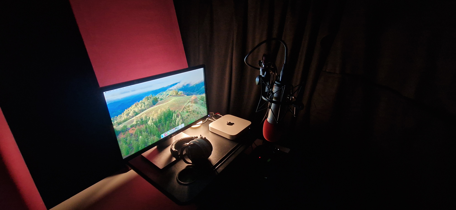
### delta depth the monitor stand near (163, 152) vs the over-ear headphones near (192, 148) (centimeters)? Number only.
14.9

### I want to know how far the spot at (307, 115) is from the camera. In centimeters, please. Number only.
130.0

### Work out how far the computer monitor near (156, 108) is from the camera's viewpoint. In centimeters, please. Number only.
94.9

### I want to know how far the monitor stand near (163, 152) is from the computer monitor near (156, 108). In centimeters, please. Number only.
24.4

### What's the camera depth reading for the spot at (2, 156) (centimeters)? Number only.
84.5

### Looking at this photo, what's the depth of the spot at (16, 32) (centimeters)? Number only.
82.6

